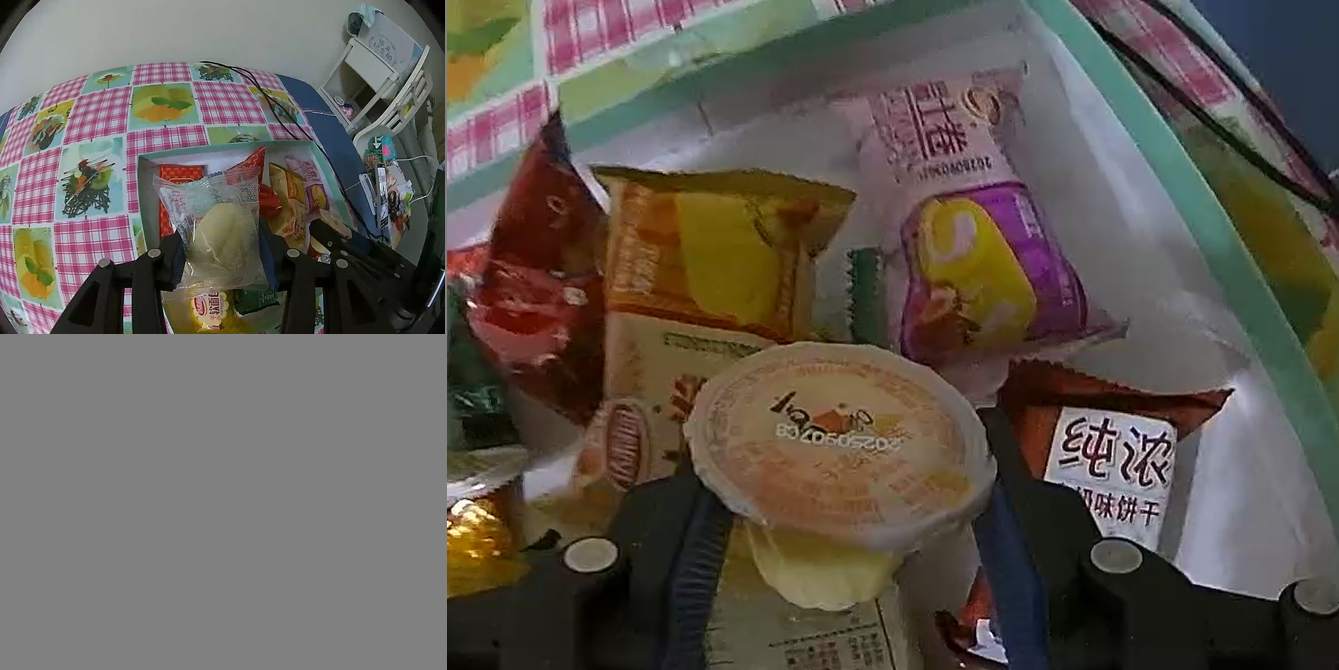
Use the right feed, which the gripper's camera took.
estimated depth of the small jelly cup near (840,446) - 10.5 cm
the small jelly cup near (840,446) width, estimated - 4.8 cm
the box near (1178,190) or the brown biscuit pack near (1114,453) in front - The brown biscuit pack
